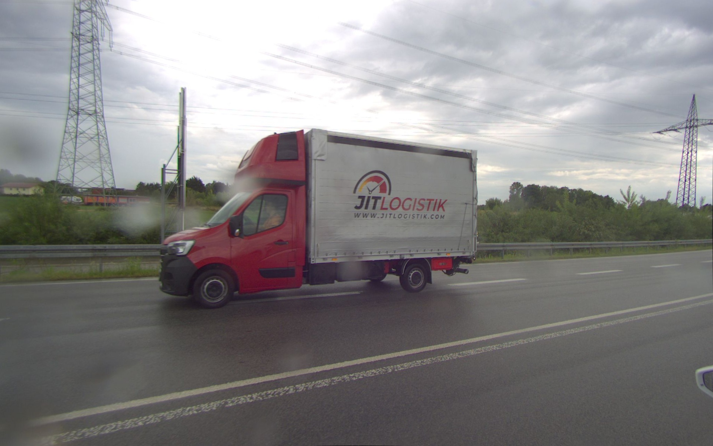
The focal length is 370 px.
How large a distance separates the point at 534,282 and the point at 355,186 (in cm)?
577

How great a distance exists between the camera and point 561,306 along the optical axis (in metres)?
6.79

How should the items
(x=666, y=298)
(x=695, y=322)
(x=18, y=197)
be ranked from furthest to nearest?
(x=18, y=197), (x=666, y=298), (x=695, y=322)

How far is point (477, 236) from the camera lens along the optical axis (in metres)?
9.02

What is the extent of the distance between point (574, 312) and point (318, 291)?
481 centimetres

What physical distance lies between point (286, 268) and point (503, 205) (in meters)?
5.87

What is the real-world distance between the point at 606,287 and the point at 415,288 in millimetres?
5046

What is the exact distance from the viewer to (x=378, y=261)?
25.1 ft

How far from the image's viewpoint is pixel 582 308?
6.80 m

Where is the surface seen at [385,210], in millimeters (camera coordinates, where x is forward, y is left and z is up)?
(7731, -557, 318)

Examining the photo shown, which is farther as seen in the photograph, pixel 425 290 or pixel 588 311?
pixel 425 290

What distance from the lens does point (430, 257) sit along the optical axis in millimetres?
8504

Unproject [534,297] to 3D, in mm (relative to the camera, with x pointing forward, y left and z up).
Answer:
(7685, -3688, -1447)

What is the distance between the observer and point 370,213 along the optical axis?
7.70 metres

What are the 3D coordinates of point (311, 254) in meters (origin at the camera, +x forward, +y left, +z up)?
(7.13, 0.93, -0.53)

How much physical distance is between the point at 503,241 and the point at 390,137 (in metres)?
4.14

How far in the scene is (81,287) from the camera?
752 centimetres

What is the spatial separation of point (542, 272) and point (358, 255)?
7.19 m

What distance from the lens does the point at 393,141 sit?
306 inches

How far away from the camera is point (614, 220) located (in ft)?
113

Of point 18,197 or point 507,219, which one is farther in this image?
point 18,197

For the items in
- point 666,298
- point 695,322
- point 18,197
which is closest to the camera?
point 695,322

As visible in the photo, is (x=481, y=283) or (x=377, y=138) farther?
(x=481, y=283)
